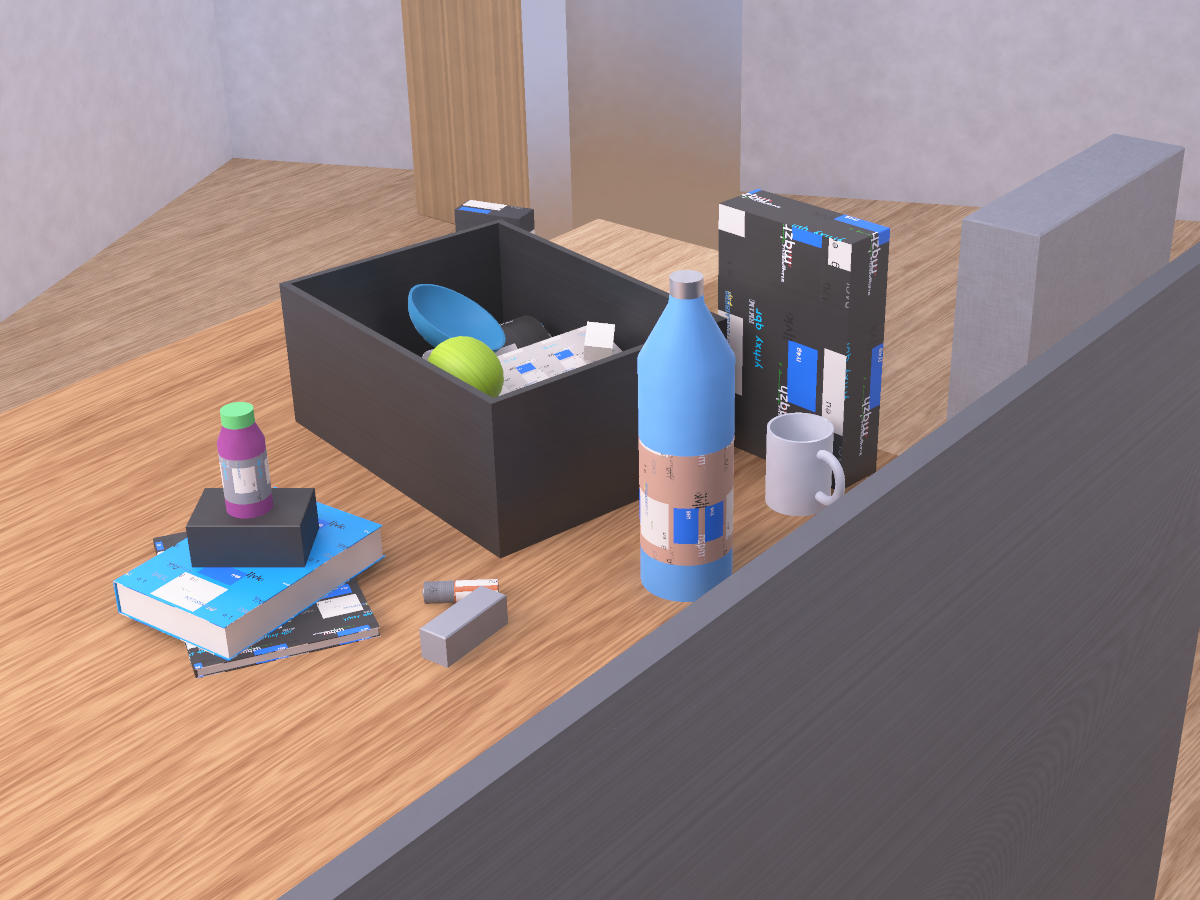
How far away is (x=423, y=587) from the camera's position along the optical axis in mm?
1619

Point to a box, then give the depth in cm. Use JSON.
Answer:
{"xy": [255, 535], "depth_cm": 158.9}

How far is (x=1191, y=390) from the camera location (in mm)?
1493

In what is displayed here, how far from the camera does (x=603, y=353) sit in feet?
6.108

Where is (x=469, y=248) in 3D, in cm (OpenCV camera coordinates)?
(-15.4, -23.8, 203.7)

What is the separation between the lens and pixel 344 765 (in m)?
1.416

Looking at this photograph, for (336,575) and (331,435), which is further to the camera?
(331,435)

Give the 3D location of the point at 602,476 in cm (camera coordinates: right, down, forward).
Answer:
(0.3, 2.7, 174.9)

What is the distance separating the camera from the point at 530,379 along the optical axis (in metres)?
1.837

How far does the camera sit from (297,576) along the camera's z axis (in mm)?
1591

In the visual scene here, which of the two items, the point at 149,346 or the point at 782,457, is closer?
the point at 782,457

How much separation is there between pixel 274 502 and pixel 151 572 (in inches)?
5.10

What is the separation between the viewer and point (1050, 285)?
3202 mm

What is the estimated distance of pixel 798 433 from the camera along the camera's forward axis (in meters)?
1.786

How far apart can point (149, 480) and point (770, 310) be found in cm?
68.9

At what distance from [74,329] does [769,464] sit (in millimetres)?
3179

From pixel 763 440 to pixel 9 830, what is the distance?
34.29 inches

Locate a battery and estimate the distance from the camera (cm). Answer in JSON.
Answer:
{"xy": [454, 589], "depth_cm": 161.7}

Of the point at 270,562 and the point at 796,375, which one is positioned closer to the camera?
the point at 270,562
